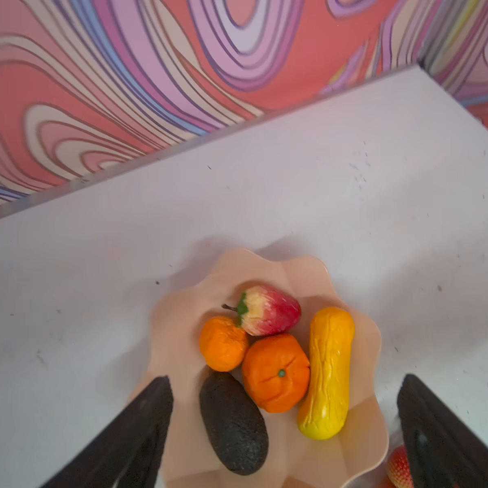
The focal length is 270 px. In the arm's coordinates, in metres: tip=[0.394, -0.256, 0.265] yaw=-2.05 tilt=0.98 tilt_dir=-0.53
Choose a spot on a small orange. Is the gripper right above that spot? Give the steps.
Small orange: pixel (224, 343)
Going straight down, the gripper lands at: (258, 403)
Gap right in the image ≈ -0.037 m
Gap up in the image ≈ 0.052 m
Image right, in the arm's axes = (cos(yaw), sin(yaw)) = (cos(-2.05), sin(-2.05)) = (-0.461, -0.887)
Image up, in the arm's axes = (-sin(yaw), cos(yaw)) = (0.887, -0.461)
Move = gap right * image right + gap up * image up = -0.037 * (-0.461, -0.887) + 0.052 * (0.887, -0.461) = (0.063, 0.009) m
Target = tip + move = (0.394, -0.256) + (0.063, 0.009) = (0.457, -0.247) m
Length of the move = sqrt(0.063^2 + 0.009^2) = 0.064 m
Lined up (within 0.02 m)? 0.064 >= 0.02, so no
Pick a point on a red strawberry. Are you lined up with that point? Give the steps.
Red strawberry: pixel (267, 309)
Going straight down, the gripper lands at: (258, 403)
Gap right in the image ≈ 0.006 m
Gap up in the image ≈ 0.083 m
Image right, in the arm's axes = (cos(yaw), sin(yaw)) = (cos(-2.05), sin(-2.05)) = (-0.461, -0.887)
Image up, in the arm's axes = (-sin(yaw), cos(yaw)) = (0.887, -0.461)
Move = gap right * image right + gap up * image up = 0.006 * (-0.461, -0.887) + 0.083 * (0.887, -0.461) = (0.071, -0.044) m
Target = tip + move = (0.394, -0.256) + (0.071, -0.044) = (0.465, -0.300) m
Length of the move = sqrt(0.071^2 + (-0.044)^2) = 0.084 m
Lined up (within 0.02 m)? 0.084 >= 0.02, so no
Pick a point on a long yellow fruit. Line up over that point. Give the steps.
Long yellow fruit: pixel (324, 407)
Going straight down, the gripper lands at: (258, 403)
Gap right in the image ≈ 0.063 m
Gap up in the image ≈ -0.003 m
Image right, in the arm's axes = (cos(yaw), sin(yaw)) = (cos(-2.05), sin(-2.05)) = (-0.461, -0.887)
Image up, in the arm's axes = (-sin(yaw), cos(yaw)) = (0.887, -0.461)
Move = gap right * image right + gap up * image up = 0.063 * (-0.461, -0.887) + (-0.003) * (0.887, -0.461) = (-0.032, -0.054) m
Target = tip + move = (0.394, -0.256) + (-0.032, -0.054) = (0.362, -0.310) m
Length of the move = sqrt((-0.032)^2 + (-0.054)^2) = 0.063 m
Already lined up (within 0.02 m)? 0.063 >= 0.02, so no
